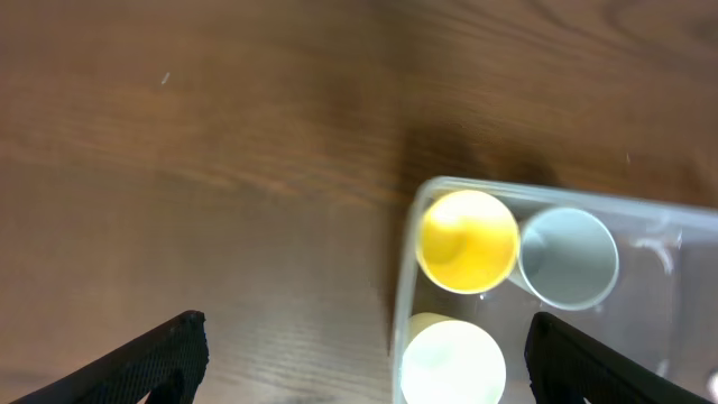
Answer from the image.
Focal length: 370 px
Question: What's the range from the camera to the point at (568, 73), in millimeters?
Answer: 382 millimeters

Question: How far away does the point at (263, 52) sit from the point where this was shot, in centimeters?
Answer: 36.1 centimeters

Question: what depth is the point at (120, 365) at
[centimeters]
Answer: 6.8 centimeters

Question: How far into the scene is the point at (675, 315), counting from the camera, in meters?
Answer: 0.370 meters

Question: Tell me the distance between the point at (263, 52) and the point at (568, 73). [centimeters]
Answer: 31.7 centimeters

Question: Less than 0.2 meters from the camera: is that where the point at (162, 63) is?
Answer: no

